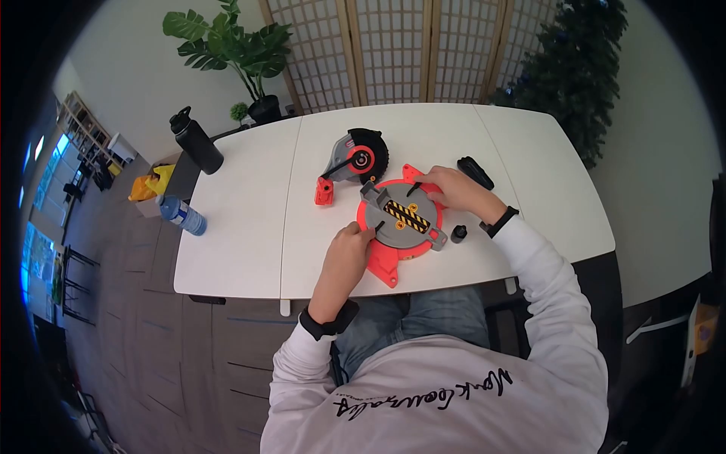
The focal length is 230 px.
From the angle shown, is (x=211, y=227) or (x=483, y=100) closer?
(x=211, y=227)

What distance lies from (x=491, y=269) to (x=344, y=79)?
1.26 meters

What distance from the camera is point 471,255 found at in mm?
492

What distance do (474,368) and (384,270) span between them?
252 mm

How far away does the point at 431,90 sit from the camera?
1.26 meters

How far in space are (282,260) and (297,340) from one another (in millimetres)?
221

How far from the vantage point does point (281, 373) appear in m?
0.35

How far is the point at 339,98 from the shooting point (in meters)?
1.29

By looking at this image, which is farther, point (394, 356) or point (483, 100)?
point (483, 100)

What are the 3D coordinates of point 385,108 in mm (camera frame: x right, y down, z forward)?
(37, -404, 690)

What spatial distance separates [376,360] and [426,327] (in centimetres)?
15.3

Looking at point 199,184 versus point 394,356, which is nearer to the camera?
point 394,356

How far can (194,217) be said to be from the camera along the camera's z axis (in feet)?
1.74

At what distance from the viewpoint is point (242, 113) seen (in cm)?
107.4

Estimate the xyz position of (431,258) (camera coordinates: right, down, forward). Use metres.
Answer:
(0.125, 0.057, 0.494)

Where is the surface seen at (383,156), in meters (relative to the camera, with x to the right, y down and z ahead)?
(0.022, -0.179, 0.539)

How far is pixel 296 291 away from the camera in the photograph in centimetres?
49.0

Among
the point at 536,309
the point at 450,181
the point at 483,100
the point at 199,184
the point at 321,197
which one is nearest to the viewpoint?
the point at 536,309

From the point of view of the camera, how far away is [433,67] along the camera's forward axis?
1.09 meters

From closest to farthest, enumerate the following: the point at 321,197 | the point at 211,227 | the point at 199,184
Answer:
the point at 321,197 < the point at 211,227 < the point at 199,184

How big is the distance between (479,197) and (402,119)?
16.85 inches

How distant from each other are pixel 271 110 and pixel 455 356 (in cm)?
140.6

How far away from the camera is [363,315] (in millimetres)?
560
